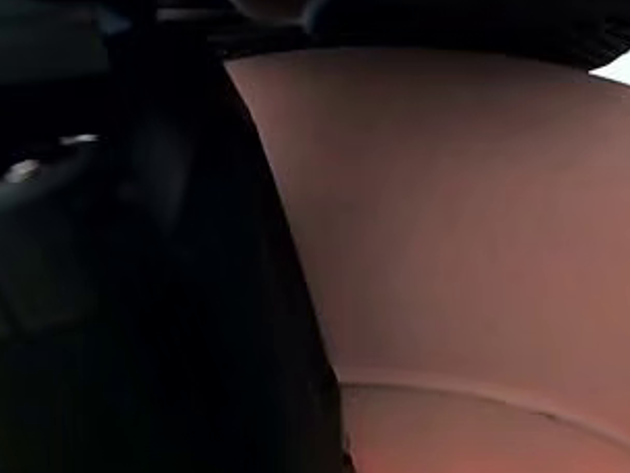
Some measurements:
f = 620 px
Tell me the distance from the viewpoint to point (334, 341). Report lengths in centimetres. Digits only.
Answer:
8.6
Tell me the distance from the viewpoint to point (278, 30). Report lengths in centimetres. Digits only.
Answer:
7.8
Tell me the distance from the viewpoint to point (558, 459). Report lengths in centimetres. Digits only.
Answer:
10.9
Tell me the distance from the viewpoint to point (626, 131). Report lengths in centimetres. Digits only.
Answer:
7.7
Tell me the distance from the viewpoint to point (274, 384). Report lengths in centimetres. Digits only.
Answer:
6.7
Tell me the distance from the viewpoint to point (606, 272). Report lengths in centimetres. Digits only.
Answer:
7.8
